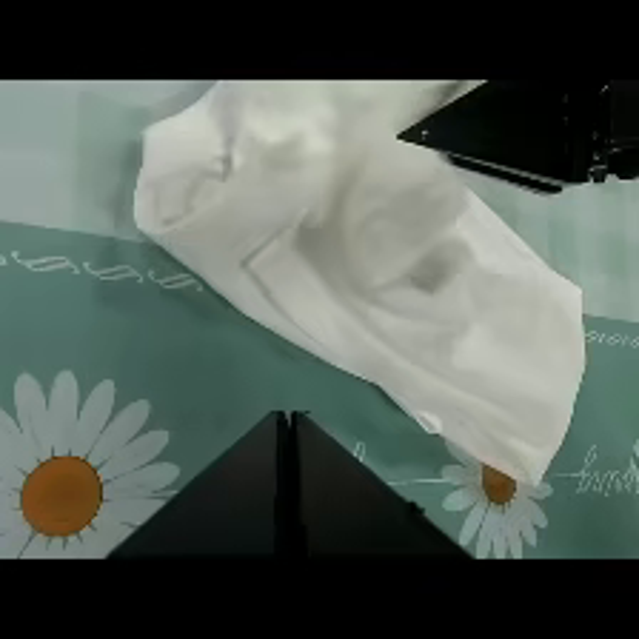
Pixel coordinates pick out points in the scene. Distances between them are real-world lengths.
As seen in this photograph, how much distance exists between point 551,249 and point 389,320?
22.3 centimetres

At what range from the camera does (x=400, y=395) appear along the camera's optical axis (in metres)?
0.440

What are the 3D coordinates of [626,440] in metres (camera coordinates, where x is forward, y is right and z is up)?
(0.596, 0.286, -0.096)

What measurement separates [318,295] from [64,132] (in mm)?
166

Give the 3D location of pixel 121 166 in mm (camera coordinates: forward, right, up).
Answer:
(369, -95, 88)

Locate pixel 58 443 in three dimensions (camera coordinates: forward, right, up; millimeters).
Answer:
(326, -114, -54)

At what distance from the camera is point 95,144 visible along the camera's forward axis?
14.30 inches

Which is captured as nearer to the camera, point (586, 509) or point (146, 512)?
point (146, 512)

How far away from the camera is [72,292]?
0.342 meters

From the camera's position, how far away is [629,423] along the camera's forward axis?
60.3cm

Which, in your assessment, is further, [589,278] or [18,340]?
[589,278]

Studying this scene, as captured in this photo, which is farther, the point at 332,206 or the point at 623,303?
the point at 623,303

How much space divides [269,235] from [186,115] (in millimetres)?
82

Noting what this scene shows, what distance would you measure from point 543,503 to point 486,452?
3.64 inches

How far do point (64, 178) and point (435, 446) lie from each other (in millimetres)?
289

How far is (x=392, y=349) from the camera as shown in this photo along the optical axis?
428 mm

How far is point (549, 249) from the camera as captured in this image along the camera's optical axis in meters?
0.572

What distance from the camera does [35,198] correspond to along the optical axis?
1.116ft

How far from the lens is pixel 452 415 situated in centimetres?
45.1

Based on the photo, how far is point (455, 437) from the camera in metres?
0.460

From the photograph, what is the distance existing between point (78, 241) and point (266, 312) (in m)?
0.111
